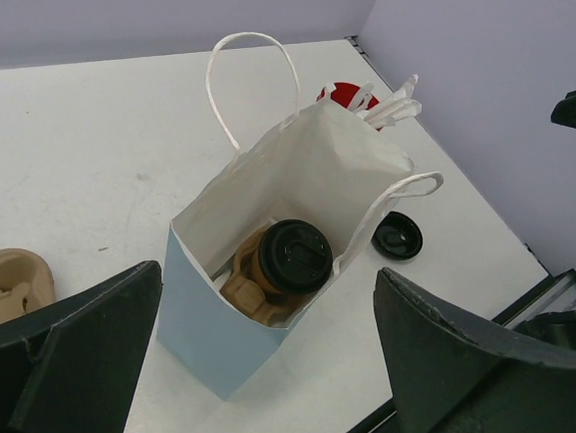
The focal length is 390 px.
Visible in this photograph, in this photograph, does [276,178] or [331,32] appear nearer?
[276,178]

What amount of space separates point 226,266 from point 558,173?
0.657 m

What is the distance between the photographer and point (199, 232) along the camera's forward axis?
33.1 centimetres

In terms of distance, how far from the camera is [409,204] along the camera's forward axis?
73.4 centimetres

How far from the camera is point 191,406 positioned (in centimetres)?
43.7

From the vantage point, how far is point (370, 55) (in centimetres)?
102.8

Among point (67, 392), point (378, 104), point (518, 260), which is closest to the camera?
point (67, 392)

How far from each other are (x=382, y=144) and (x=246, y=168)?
13.3 centimetres

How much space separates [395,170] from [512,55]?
57.1 centimetres

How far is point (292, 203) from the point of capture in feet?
1.625

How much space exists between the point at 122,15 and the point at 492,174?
0.790 meters

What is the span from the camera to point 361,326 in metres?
0.563

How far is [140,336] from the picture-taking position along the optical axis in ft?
0.417

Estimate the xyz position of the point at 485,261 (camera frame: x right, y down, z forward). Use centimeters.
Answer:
(36.1, 8.3, 71.8)

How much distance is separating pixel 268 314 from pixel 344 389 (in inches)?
5.71

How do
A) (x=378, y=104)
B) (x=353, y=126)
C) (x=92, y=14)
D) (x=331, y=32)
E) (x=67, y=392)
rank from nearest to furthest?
1. (x=67, y=392)
2. (x=353, y=126)
3. (x=378, y=104)
4. (x=92, y=14)
5. (x=331, y=32)

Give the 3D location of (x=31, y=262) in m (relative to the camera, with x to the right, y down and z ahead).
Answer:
(-0.276, 0.050, 0.410)

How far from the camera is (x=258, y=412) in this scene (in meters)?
0.457

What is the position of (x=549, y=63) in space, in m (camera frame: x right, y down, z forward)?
(0.469, -0.274, 0.713)

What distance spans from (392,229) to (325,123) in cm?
33.1

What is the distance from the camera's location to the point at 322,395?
0.492 m

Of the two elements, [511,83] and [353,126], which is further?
[511,83]

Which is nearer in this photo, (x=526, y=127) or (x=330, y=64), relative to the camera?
(x=526, y=127)
